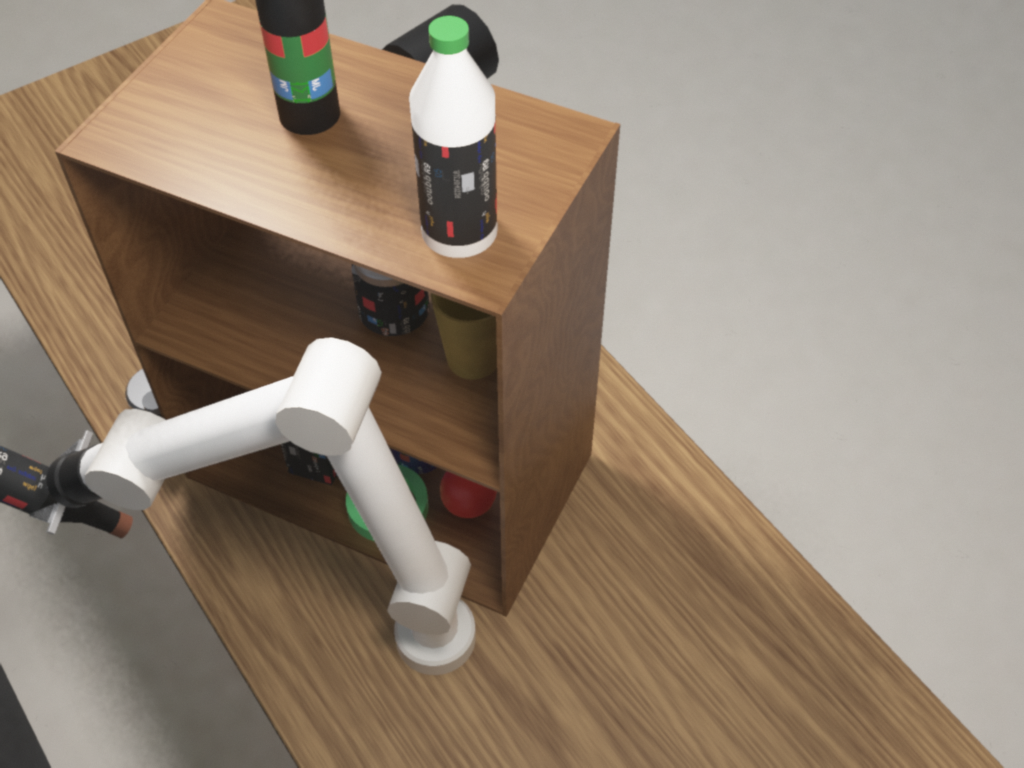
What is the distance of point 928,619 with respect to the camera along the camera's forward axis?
7.981ft

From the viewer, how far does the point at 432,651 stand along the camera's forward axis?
1464mm

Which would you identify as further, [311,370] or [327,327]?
[327,327]

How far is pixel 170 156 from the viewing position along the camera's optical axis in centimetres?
117.5

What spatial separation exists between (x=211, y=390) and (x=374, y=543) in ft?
0.964

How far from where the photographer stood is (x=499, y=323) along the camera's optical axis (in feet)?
3.506

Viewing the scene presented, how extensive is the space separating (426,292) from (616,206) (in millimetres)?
1778

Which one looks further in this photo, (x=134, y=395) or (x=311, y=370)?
(x=134, y=395)

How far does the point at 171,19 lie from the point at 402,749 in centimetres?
271.7

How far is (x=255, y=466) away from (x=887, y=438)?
155.1cm

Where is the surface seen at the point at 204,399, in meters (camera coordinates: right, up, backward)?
(-0.400, -0.020, -1.609)

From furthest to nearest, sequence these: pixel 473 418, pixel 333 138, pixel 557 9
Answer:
pixel 557 9 > pixel 473 418 > pixel 333 138

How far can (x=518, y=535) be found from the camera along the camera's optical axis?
4.682ft

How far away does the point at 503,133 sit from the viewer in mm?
1193

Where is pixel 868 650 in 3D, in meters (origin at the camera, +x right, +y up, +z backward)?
(0.432, -0.323, -1.500)

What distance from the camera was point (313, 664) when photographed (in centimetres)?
149.2

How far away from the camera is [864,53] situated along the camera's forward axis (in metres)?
3.453

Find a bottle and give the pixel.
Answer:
(454,145)
